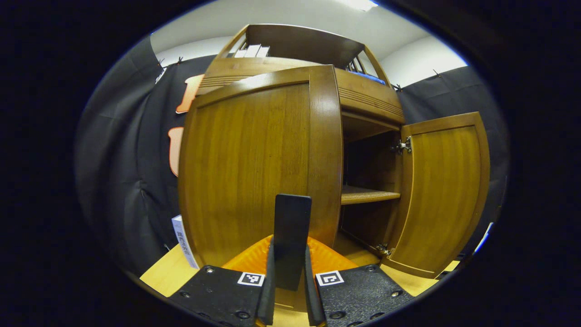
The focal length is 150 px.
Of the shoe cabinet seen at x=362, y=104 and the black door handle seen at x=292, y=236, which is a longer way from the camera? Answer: the shoe cabinet
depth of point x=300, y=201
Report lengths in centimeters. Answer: 12.1 centimeters
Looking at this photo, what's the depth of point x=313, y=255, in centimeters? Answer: 9.3 centimeters
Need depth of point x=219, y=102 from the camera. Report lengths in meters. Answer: 0.214 meters
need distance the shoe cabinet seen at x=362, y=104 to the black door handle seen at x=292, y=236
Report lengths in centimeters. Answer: 34.7 centimeters
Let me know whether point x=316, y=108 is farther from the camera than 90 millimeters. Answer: yes
